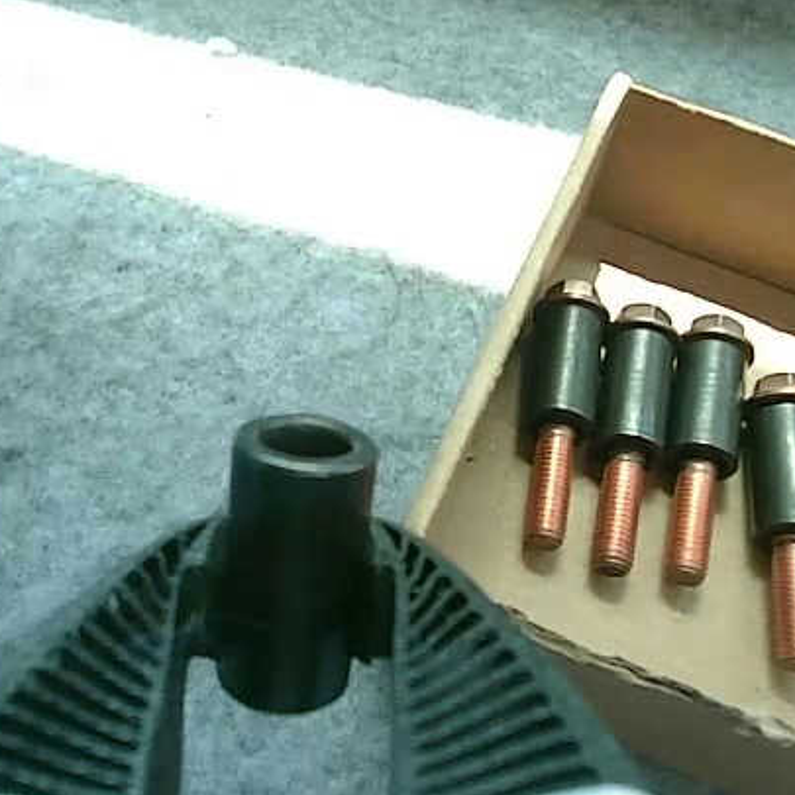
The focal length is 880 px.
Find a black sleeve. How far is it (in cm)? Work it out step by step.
Pixel: (299, 552)
Endpoints: (283, 714), (303, 414)
Size in pixels = √((303 − 283)² + (714 − 414)²) = 301 px
Physical size ≈ 3.9 cm
Distance from the camera = focal length × physical size ÷ size in pixels = 880 × 3.9 ÷ 301 = 11.4 cm
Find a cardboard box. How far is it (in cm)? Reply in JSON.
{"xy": [709, 197], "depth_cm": 25.6}
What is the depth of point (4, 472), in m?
0.22
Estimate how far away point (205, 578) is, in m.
0.11
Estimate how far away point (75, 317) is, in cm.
24.4
